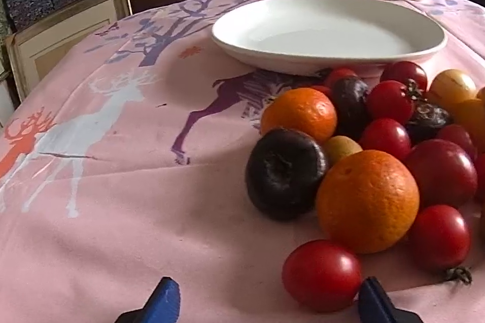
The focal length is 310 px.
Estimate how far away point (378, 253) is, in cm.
13.4
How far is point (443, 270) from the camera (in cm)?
11.9
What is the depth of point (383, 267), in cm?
13.0
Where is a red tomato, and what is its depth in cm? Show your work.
Position in the image: (321, 274)
Endpoints: (287, 258), (357, 293)
Size in the image = √((357 − 287)² + (293 − 258)²) = 78 px
True size ≈ 3.0 cm
Distance from the camera = focal length × true size / size in the image = 310 × 3.0 / 78 = 11.9 cm
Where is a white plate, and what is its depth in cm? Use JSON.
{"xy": [310, 33], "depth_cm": 33.2}
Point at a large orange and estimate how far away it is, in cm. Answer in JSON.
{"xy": [367, 203], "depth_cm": 11.7}
